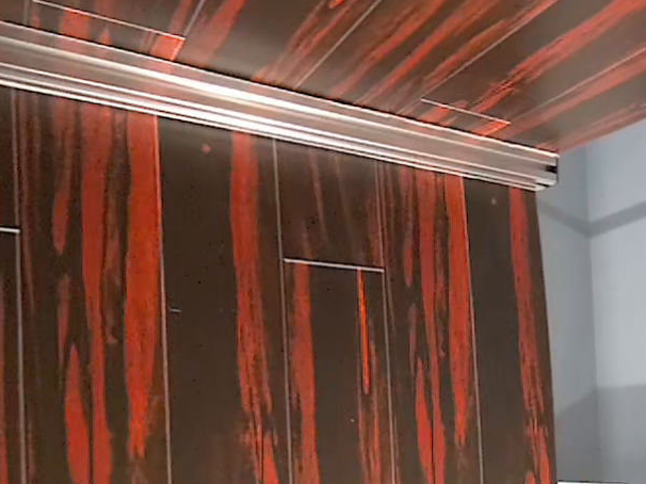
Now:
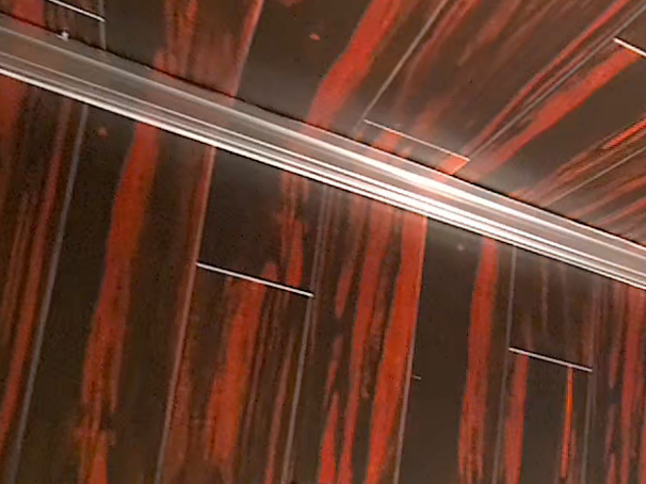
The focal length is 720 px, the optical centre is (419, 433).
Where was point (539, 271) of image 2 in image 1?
[308, 165]
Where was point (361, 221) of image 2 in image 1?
[71, 130]
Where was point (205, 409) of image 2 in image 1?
out of view
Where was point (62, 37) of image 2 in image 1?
out of view
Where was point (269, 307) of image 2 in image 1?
out of view
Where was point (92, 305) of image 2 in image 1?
out of view
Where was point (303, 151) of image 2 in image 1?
out of view
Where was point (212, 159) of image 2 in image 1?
out of view
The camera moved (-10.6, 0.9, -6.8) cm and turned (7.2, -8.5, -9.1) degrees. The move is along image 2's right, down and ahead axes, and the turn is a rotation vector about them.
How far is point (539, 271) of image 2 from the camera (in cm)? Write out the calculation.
Same point in image 1: (308, 165)
Lens distortion: small, but non-square pixels can throw off triangulation
Estimated depth ≈ 81.7 cm
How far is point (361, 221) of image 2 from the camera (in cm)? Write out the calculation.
Same point in image 1: (71, 130)
Lens distortion: small, but non-square pixels can throw off triangulation
Estimated depth ≈ 73.8 cm
